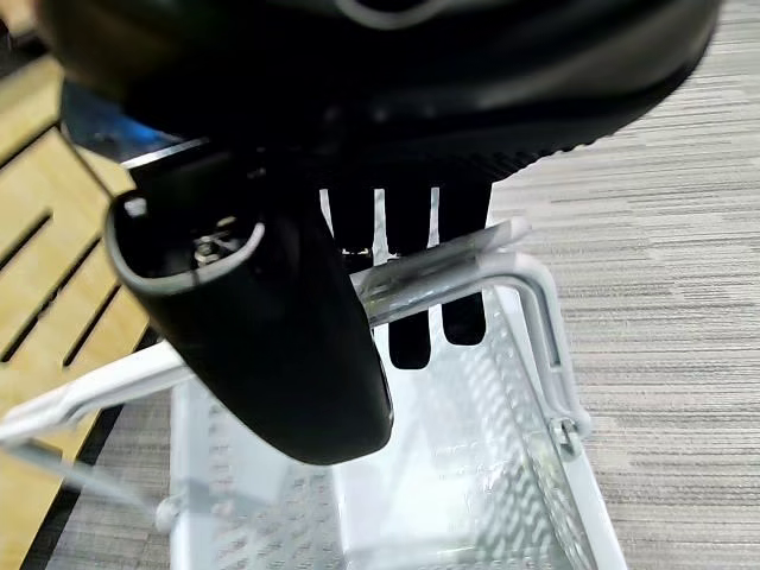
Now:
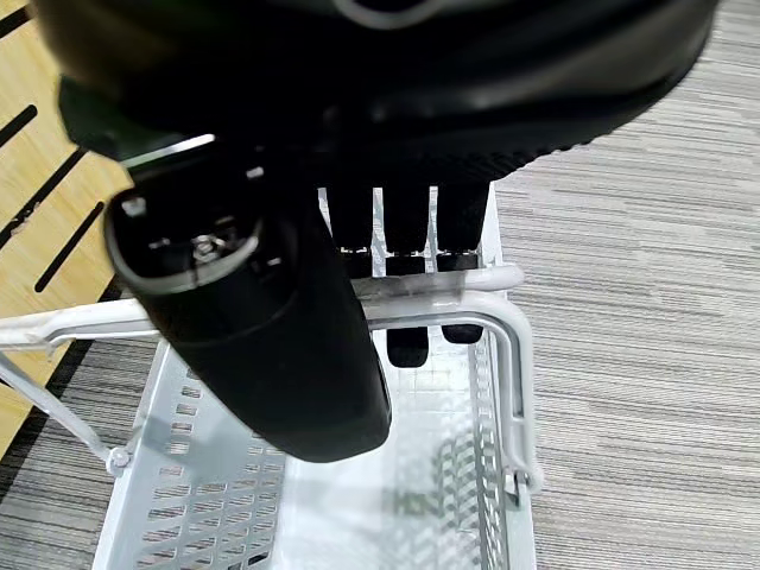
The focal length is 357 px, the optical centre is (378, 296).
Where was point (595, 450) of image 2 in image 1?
[629, 469]
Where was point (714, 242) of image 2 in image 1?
[734, 227]
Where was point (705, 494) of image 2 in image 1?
out of view
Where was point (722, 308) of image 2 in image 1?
[754, 296]
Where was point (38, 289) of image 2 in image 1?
[66, 363]
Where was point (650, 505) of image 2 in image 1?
[698, 526]
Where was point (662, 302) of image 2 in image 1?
[684, 299]
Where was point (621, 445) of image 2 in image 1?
[658, 462]
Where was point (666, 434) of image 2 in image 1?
[711, 443]
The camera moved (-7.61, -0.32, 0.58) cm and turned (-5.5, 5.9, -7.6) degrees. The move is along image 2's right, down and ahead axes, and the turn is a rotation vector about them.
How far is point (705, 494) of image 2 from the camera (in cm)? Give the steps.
Same point in image 1: out of view, so can't triangulate
Estimated depth: about 55.6 cm
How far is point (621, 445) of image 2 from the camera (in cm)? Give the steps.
Same point in image 1: (658, 462)
Lens distortion: small
With the camera's turn undone = (658, 462) rotated by (5.5, -5.9, 7.6) degrees = (574, 442)
Parallax in x = 574 - 621 = -47 px
Pixels from centre = 574 - 378 = 196 px
Depth = (focal length * move right - pixels from centre * move ahead) / parallax = (357 * (-7.61) - 196 * 0.58) / (-47) = (-2716.77 - 113.68) / (-47) = -2830.45 / (-47) = 60.2 cm
